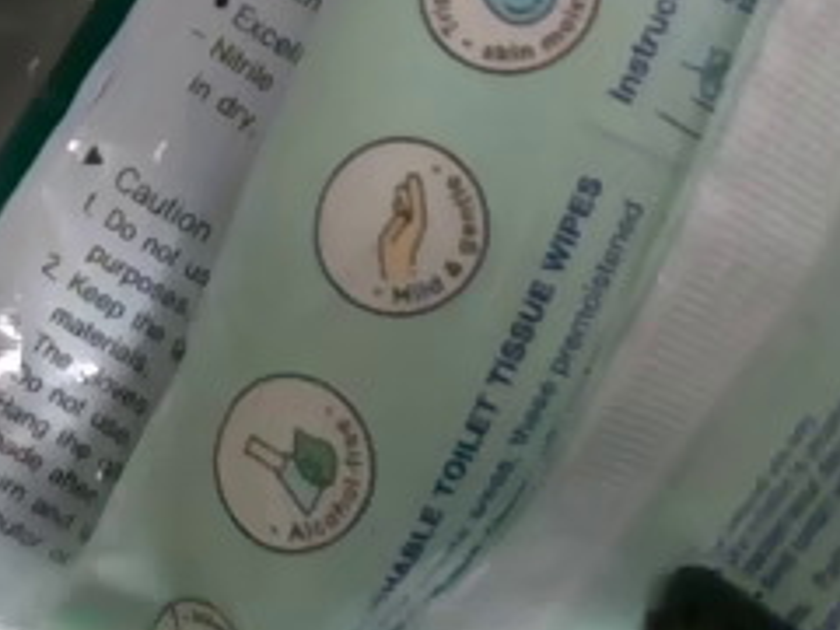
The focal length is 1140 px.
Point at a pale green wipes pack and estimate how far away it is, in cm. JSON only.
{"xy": [526, 36], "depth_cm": 8.9}
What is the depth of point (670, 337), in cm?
9.1
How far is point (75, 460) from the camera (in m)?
0.11
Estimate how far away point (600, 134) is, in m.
0.09
